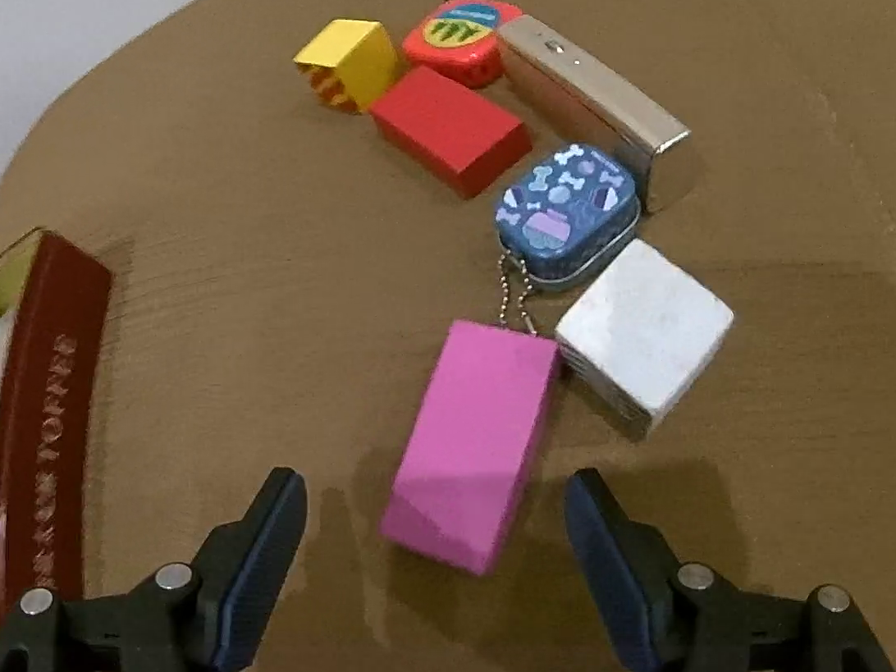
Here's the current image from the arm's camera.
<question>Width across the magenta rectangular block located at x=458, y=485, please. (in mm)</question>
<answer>~31 millimetres</answer>
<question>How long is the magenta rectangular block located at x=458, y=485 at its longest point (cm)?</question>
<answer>~6.2 centimetres</answer>
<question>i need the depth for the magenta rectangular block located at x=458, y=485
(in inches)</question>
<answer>~4.8 inches</answer>
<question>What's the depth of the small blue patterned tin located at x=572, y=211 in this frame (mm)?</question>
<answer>~130 millimetres</answer>
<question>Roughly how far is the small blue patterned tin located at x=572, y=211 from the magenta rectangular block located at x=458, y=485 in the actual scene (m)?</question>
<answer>~0.078 metres</answer>
